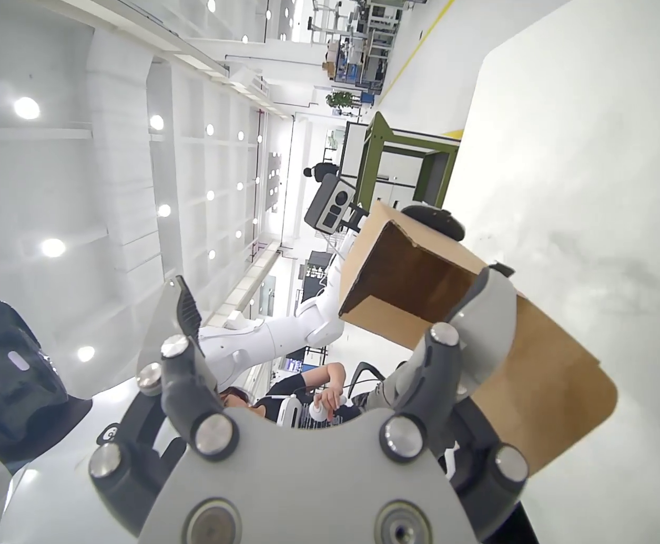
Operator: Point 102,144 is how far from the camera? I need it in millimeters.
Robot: 3233 millimeters
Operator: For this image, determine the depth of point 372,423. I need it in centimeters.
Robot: 6.3 centimeters
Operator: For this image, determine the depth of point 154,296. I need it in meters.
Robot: 4.431 meters
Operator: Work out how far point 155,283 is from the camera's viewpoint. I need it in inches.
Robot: 174.4 inches
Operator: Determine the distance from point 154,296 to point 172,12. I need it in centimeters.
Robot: 468.6 centimeters
